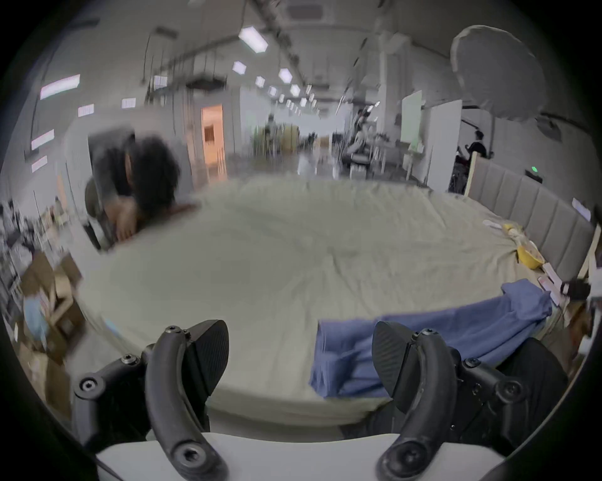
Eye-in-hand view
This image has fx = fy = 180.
Tell me how far into the scene the spot at (408,113) sits, measured from the camera.
=> 122.2 inches
Could you check if the spot at (338,202) is closer to the camera than 40 inches? Return a boolean.
=> true
Please tell me the depth of the spot at (209,343) as seen from the camera.
=> 2.9 inches
Guess how far the spot at (423,137) is from the lens.
=> 117.9 inches
How far does the spot at (185,121) lie from the point of view of this shot?
=> 195.3 inches
I'm wondering how far the spot at (185,121) is from the spot at (209,343).
=> 320.8 inches
